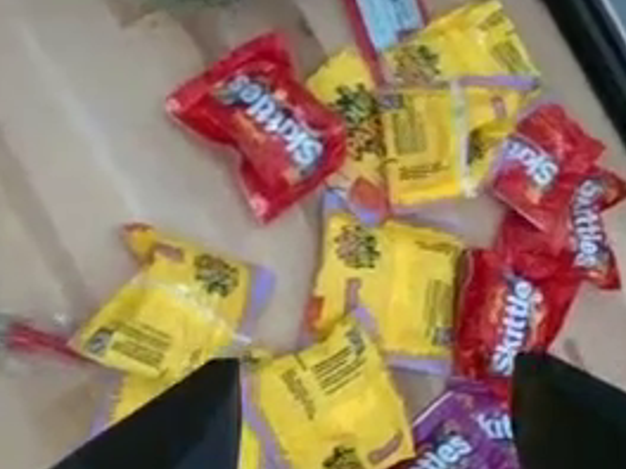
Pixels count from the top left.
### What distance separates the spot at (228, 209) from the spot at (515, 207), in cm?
14.5 centimeters

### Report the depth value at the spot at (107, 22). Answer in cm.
36.8 centimeters

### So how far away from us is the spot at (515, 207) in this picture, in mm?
391 millimeters

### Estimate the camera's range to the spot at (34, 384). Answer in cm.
32.6 centimeters

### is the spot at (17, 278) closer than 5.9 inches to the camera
nope

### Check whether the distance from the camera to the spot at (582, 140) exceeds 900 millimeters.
nope

